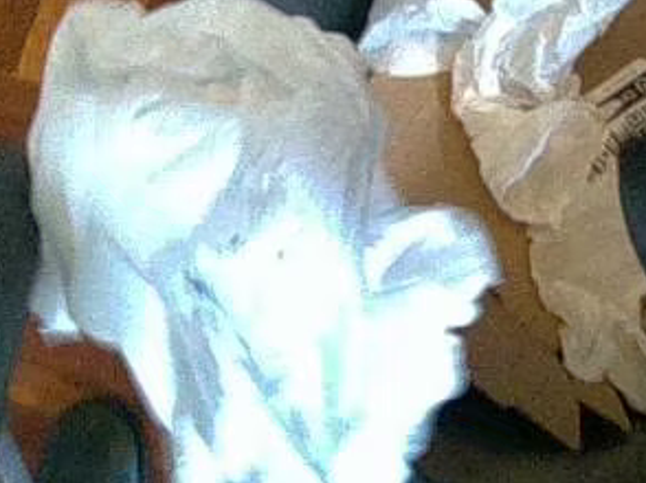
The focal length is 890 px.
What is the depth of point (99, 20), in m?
0.105
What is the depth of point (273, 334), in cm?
9.0
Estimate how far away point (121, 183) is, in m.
0.091
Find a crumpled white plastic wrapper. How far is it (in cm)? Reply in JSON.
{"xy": [242, 284], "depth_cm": 8.8}
